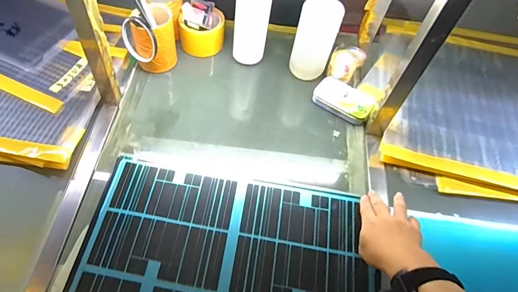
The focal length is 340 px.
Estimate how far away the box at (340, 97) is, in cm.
66.9
